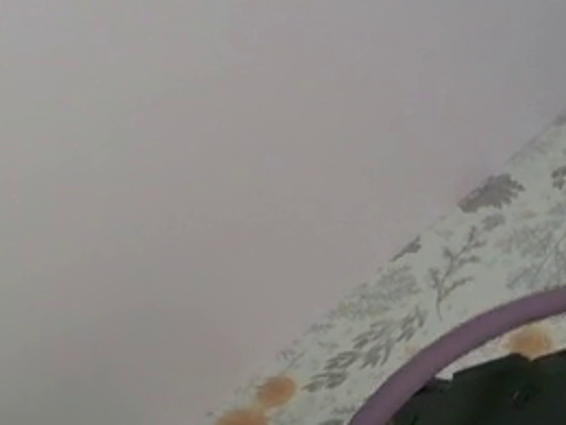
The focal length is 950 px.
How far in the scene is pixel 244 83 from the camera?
1.982ft

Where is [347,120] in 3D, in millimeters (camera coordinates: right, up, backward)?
(44, 64, -677)

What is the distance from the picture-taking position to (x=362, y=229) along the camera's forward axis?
723 millimetres

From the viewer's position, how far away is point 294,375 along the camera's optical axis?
0.672 m

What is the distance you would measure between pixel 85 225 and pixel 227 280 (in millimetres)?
127

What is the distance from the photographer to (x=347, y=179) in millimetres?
694

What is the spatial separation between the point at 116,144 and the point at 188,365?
0.562 feet

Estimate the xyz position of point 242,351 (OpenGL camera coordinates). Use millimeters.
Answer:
(-30, -100, -669)

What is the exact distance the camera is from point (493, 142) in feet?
2.645

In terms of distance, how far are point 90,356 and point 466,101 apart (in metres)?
0.369

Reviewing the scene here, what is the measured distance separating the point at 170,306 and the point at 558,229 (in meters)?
0.310

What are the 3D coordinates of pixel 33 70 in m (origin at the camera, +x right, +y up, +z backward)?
(-0.134, 0.075, -0.501)

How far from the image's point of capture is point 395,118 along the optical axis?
712mm

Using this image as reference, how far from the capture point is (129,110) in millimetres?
548

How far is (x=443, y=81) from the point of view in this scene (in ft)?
2.421

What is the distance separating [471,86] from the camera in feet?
2.512
